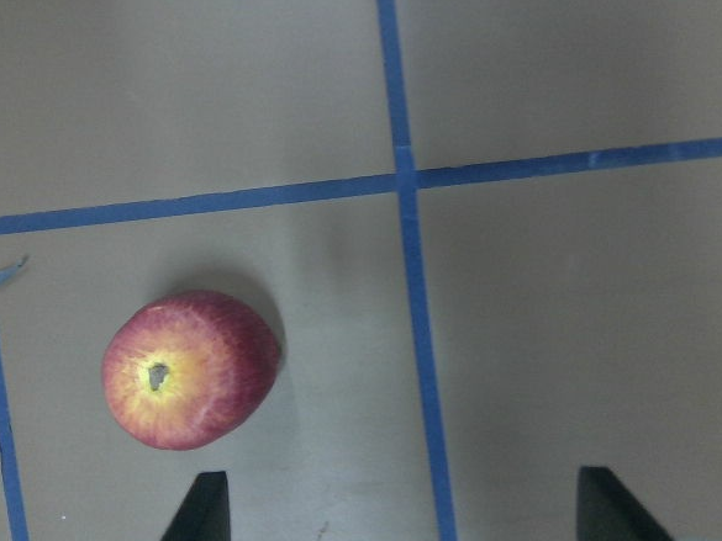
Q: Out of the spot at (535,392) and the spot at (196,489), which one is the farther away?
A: the spot at (535,392)
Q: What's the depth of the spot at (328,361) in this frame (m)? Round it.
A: ~0.29 m
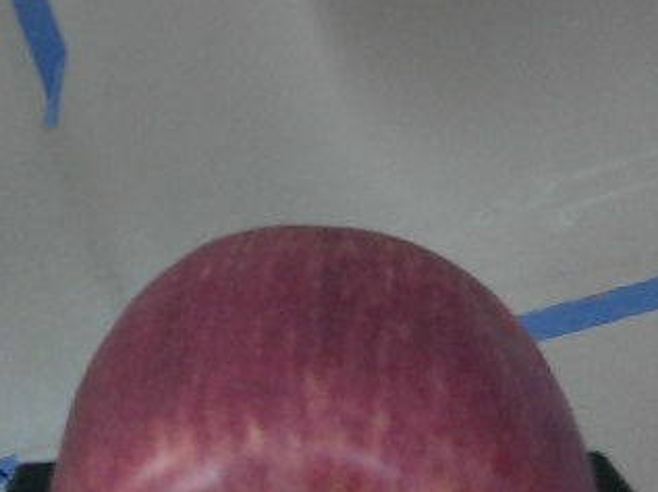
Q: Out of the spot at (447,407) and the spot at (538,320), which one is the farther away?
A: the spot at (538,320)
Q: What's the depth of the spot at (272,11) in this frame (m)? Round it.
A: ~0.25 m
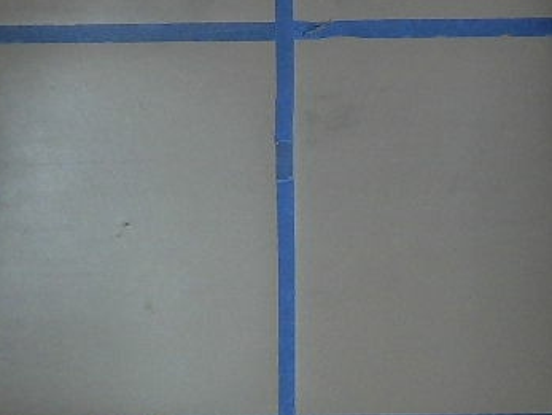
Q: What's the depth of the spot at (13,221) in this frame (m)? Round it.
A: ~0.44 m
